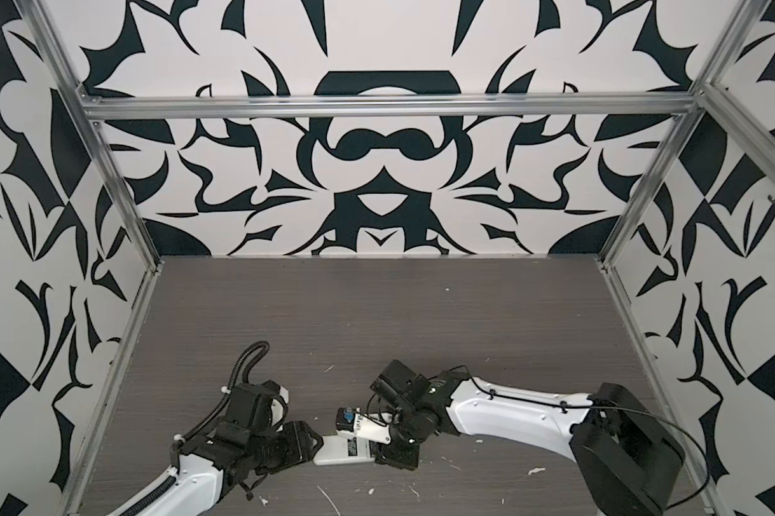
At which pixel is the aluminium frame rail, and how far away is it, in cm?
(402, 107), 93.5 cm
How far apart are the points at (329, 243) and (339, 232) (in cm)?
4.0
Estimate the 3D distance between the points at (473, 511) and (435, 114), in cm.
76.7
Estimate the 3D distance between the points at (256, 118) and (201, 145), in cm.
13.8
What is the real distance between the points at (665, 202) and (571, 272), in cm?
25.9
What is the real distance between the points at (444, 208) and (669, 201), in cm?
48.4
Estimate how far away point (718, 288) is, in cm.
90.2
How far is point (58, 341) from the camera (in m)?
0.906
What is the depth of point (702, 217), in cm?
94.4
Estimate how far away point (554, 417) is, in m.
0.525
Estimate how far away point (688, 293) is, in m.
0.988
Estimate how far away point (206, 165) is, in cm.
106.8
